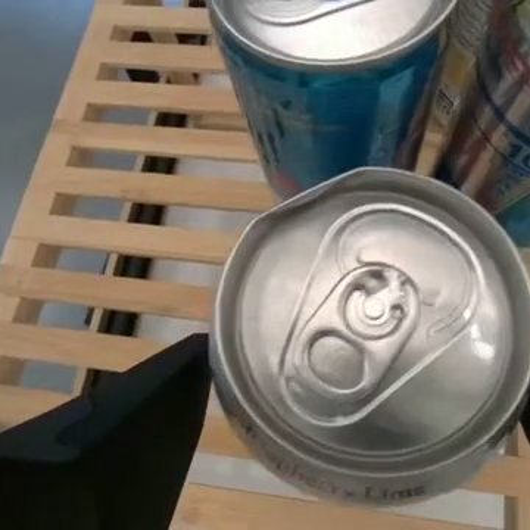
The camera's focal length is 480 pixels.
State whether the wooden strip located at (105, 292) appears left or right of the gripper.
left
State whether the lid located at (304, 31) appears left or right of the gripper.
left
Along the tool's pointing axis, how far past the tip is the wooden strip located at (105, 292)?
roughly 9.7 cm
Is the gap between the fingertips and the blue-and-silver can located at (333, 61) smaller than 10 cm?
yep
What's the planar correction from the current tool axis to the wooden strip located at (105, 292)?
left 10.1 cm / down 2.5 cm
